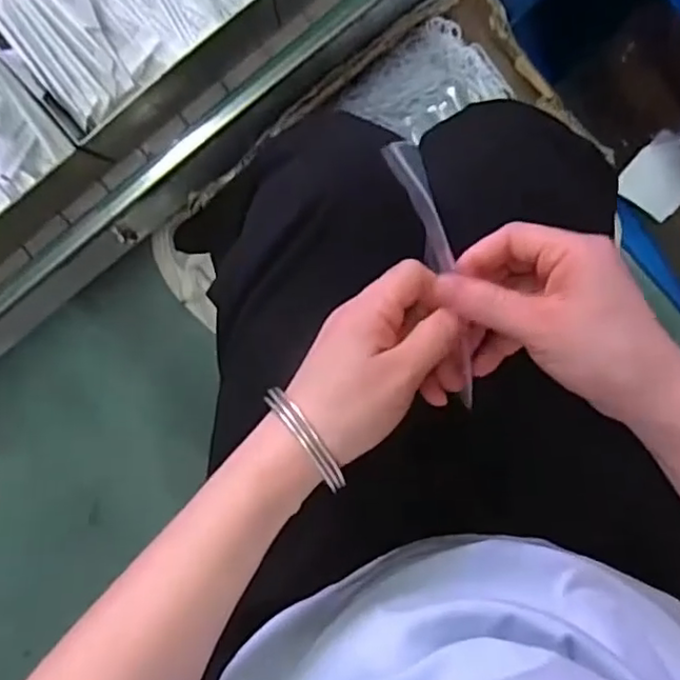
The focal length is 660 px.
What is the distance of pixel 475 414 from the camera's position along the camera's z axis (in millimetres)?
430

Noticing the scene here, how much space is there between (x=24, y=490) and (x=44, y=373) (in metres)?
0.153

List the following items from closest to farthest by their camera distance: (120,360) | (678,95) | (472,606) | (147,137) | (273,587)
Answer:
(472,606) → (273,587) → (147,137) → (678,95) → (120,360)

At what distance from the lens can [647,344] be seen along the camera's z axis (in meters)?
0.294

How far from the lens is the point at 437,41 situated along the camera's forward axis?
0.664 m

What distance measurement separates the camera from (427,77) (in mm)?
665

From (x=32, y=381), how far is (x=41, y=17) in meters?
0.494

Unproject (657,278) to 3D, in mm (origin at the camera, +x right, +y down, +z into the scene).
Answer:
(384, -74, 796)

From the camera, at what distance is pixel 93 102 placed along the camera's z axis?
0.416 meters

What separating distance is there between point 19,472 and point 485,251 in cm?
69.6

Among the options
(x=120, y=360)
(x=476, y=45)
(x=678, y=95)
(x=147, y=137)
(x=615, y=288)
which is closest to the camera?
(x=615, y=288)

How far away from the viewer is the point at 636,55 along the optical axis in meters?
0.604

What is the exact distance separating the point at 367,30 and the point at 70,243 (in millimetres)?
300

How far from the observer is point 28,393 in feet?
2.595

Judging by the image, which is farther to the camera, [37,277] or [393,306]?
[37,277]

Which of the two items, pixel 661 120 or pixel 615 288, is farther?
pixel 661 120

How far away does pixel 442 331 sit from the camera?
329 mm

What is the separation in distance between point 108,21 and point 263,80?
0.122m

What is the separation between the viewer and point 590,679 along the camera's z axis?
11.24 inches

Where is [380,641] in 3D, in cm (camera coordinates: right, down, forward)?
(2.0, 14.9, 32.6)

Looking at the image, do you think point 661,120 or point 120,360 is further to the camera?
point 120,360

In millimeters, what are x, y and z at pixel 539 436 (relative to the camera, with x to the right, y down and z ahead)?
(131, 63, 432)

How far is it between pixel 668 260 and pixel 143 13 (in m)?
0.633
